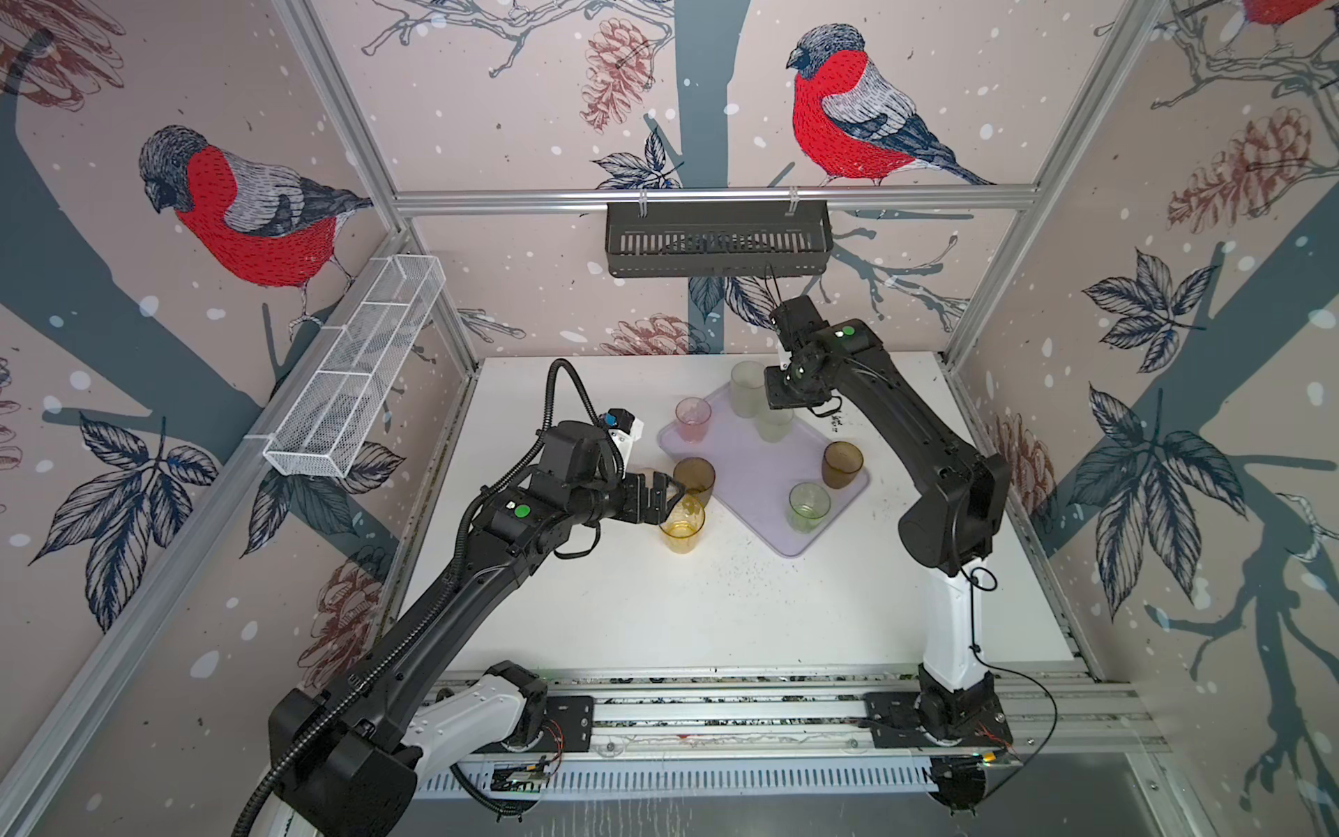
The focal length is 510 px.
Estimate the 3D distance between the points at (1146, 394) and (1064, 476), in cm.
22.3
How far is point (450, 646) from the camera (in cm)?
44.9
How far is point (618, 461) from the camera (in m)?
0.633
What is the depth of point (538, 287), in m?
1.120
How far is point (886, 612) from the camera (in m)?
0.851
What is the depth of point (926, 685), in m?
0.682
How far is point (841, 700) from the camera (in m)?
0.778
